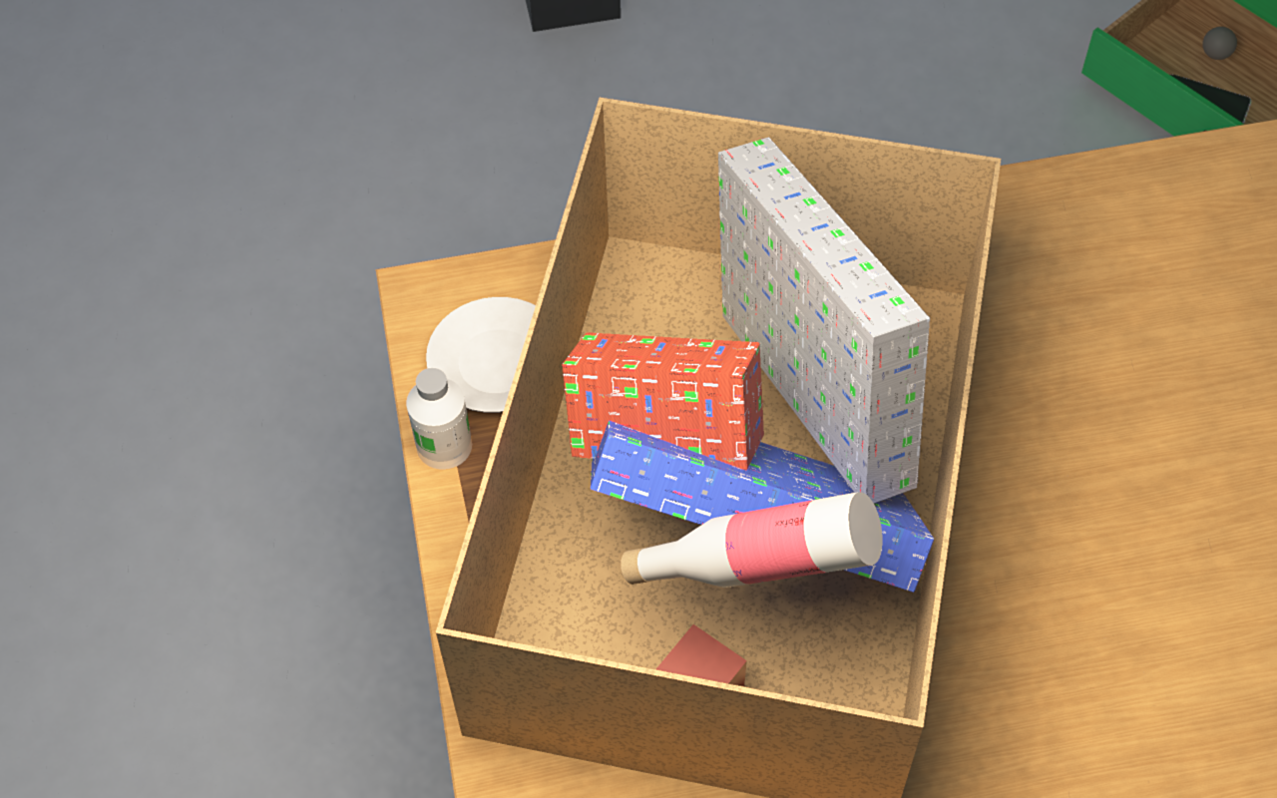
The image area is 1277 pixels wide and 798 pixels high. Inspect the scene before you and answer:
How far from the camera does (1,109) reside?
10.050ft

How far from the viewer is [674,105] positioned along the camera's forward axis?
3047 millimetres

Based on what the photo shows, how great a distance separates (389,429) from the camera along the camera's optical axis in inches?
106.07

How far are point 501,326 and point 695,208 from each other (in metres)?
0.241

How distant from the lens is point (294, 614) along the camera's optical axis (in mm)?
2525

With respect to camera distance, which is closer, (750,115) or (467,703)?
(467,703)

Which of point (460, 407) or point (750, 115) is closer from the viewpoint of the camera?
point (460, 407)

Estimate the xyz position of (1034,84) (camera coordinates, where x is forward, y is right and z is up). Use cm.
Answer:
(306.2, 68.8, 54.7)

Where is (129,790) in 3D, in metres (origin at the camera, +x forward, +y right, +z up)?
(2.385, -0.690, -0.530)

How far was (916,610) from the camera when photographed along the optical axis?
168.6 centimetres

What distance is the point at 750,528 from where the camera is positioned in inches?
57.30

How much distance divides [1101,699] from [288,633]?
1275 mm

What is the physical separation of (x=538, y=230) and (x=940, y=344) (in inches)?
46.18

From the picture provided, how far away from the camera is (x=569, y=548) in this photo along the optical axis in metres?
1.728

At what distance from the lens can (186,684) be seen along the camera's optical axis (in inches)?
97.18

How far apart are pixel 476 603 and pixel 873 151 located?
0.592m

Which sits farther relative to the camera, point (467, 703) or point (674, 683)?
point (467, 703)

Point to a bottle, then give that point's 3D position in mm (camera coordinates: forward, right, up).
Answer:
(439, 420), at (1711, -193, -21)
